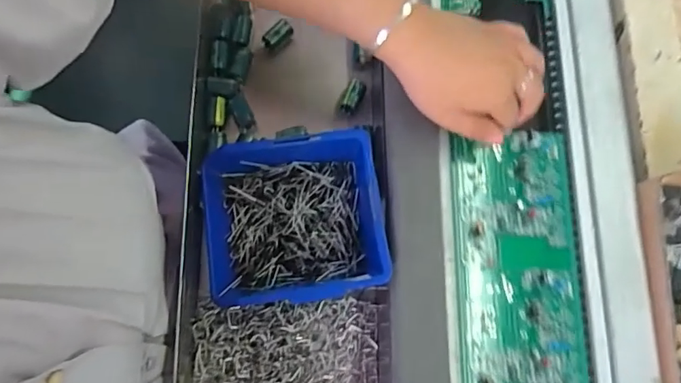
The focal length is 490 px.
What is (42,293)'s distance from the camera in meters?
0.235

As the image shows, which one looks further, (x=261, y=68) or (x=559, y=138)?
(x=261, y=68)

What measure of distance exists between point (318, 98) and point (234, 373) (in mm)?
258

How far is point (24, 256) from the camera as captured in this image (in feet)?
0.752

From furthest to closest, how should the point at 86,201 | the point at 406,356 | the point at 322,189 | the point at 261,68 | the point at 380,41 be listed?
1. the point at 261,68
2. the point at 322,189
3. the point at 406,356
4. the point at 380,41
5. the point at 86,201

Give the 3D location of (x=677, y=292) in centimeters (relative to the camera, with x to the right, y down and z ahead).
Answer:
(25.7, 7.7, 37.3)

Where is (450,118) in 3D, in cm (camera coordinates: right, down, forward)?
(7.9, -5.2, 35.1)

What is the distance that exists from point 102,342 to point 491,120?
0.941ft

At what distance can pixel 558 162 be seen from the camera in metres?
0.397

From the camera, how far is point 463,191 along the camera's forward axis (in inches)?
15.11

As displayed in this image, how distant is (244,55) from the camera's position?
436 mm

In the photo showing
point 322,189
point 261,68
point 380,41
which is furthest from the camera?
point 261,68

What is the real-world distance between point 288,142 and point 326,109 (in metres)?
0.120

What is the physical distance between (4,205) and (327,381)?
261 mm

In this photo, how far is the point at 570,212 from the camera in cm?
39.0

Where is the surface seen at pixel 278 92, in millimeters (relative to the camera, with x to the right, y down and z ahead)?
(-60, -97, 476)

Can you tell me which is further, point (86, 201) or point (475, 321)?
point (475, 321)

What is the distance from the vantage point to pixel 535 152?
39.4cm

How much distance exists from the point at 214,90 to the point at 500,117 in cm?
23.9

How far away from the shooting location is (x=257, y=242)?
386mm

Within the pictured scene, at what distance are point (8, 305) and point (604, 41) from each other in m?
0.452

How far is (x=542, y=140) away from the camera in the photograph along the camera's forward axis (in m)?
0.394

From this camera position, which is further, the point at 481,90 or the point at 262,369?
the point at 262,369
